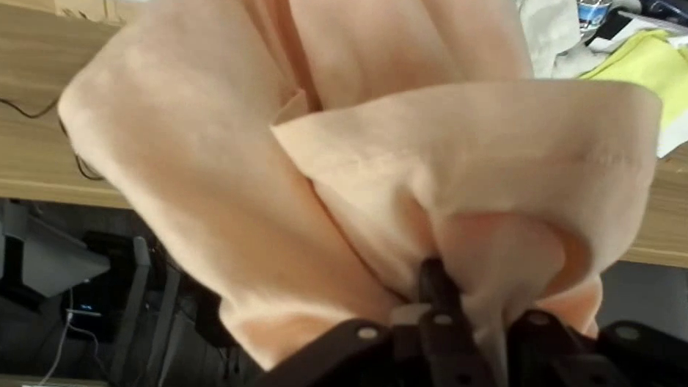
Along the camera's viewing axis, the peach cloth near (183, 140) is 16.3 cm out.
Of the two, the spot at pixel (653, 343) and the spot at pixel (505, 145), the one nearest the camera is the spot at pixel (653, 343).
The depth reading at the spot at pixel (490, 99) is 13.8 cm.
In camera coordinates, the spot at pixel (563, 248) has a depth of 14.2 cm.
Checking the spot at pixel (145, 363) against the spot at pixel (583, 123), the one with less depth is the spot at pixel (583, 123).
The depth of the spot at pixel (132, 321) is 266.2 cm.
